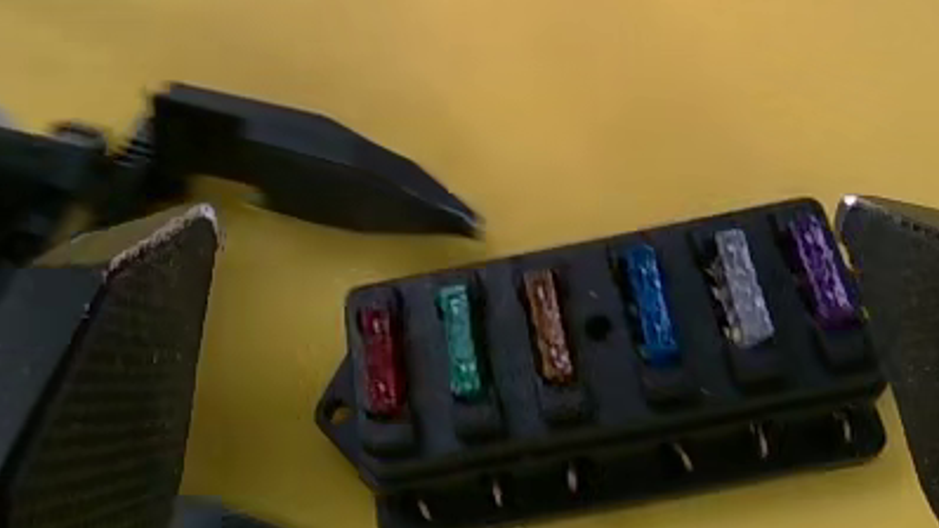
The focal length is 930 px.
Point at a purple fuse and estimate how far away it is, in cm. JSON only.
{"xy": [834, 307], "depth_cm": 15.5}
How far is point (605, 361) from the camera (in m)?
0.16
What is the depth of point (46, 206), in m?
0.18
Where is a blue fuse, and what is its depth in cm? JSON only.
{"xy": [640, 260], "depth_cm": 16.7}
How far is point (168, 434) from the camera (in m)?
0.09
